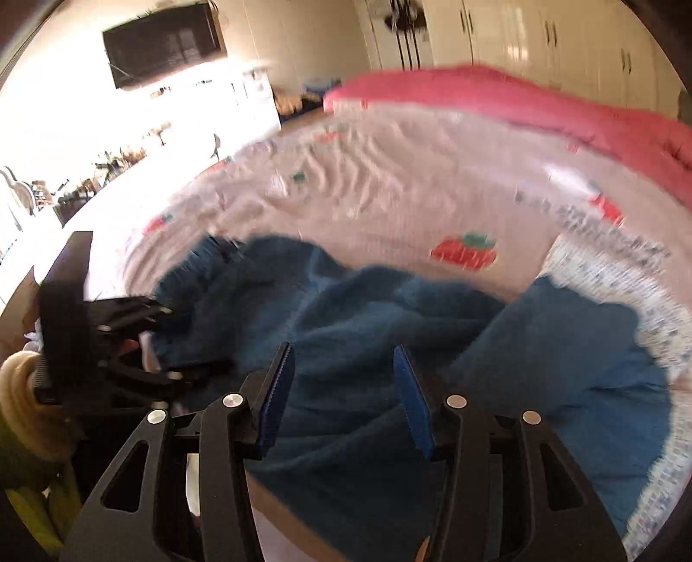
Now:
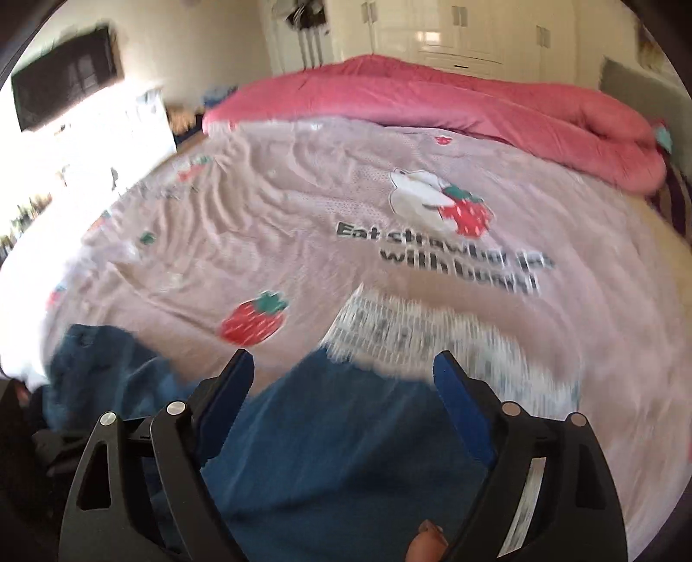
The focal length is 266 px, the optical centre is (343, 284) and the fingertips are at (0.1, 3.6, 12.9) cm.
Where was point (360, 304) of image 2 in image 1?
[564, 251]
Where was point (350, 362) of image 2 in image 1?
[573, 289]
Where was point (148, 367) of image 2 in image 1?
[363, 274]
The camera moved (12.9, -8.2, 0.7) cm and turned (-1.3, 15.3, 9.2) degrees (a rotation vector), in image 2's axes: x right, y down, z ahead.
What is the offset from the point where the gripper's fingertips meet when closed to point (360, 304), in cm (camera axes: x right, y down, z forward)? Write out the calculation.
Same point in image 1: (564, 251)
Lens distortion: too large to triangulate
Depth ≈ 23.7 cm
Right of the camera = (x - centre x) × depth / focal length = (360 - 343) × 23.7 / 266 = 1.5 cm
Down from the camera = (y - centre y) × depth / focal length = (304 - 284) × 23.7 / 266 = 1.8 cm
From the fingertips = (right, down, depth) - fingertips = (1.5, 1.8, 23.7) - (0.1, 3.6, 12.9) = (1.4, -1.8, 10.8) cm
Would the fingertips close on that exact spot? no
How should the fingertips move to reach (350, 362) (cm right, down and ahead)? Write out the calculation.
Same point in image 1: (573, 289)
Lens distortion: too large to triangulate
Depth ≈ 19.2 cm
Right of the camera ≈ 0.6 cm
Down from the camera ≈ 5.8 cm
From the fingertips = (right, down, depth) - fingertips = (0.6, 5.8, 19.2) - (0.1, 3.6, 12.9) = (0.5, 2.2, 6.3) cm
Would the fingertips close on that exact spot? no
